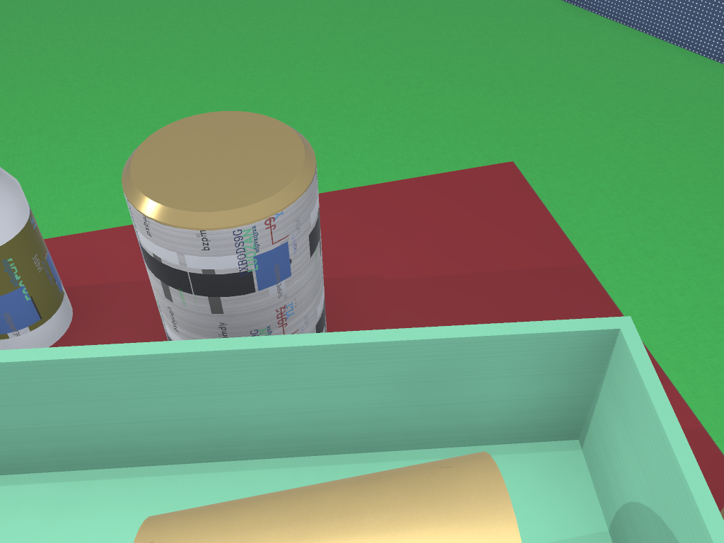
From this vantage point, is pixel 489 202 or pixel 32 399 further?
pixel 489 202

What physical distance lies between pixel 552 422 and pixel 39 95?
2396mm

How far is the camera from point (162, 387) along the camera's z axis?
260 millimetres

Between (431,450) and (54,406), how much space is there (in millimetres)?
151

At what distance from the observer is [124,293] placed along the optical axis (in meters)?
0.372

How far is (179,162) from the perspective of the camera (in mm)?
269

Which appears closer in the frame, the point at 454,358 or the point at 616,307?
the point at 454,358

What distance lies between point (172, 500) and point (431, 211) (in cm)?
22.0

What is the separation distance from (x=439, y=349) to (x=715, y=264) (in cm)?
168.8

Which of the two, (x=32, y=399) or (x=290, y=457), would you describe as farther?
(x=290, y=457)

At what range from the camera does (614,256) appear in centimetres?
174.6

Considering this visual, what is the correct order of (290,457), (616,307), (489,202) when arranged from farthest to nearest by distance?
(489,202) → (616,307) → (290,457)

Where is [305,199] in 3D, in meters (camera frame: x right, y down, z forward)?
(-0.021, -0.027, 0.265)

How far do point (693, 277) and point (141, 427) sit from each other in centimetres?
166.5

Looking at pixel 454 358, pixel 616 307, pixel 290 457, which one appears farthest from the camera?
pixel 616 307

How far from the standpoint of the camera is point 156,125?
2.177m

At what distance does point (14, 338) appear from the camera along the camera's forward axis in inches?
13.07

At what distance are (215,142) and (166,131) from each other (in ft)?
0.072

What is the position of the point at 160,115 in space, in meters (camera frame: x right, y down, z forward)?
(-0.630, -0.487, 2.217)

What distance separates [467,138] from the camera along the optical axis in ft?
6.953

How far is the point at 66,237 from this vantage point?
40.5 centimetres

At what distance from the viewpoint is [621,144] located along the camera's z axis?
82.34 inches

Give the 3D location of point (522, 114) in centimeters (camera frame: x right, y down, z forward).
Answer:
(49.9, -49.0, 221.3)
